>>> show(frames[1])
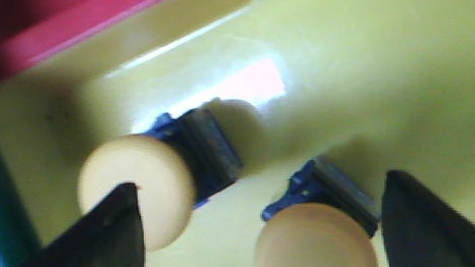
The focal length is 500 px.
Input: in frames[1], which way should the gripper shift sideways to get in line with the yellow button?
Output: right
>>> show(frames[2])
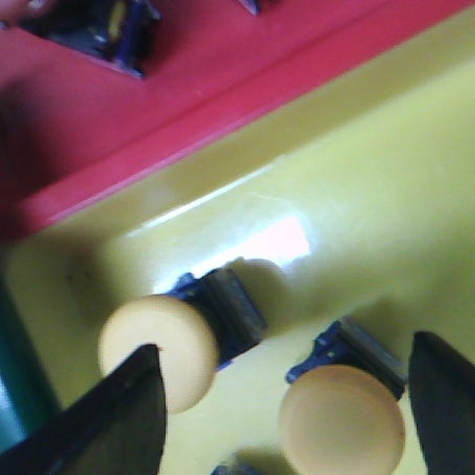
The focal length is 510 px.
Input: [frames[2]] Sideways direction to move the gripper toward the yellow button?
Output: right
